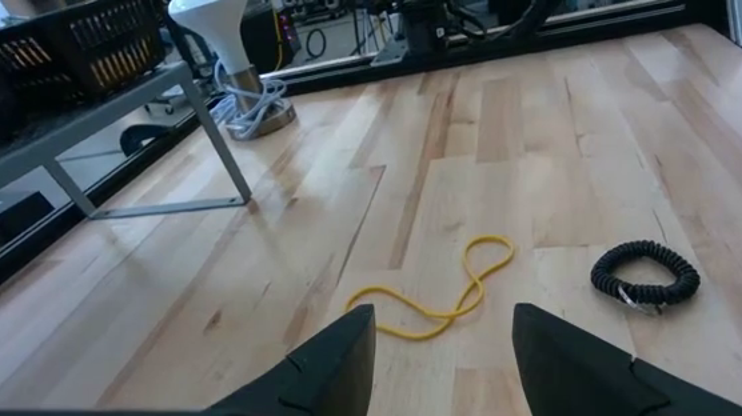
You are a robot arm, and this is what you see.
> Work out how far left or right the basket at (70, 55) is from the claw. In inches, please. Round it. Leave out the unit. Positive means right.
-9
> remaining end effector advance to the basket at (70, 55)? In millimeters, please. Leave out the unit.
200
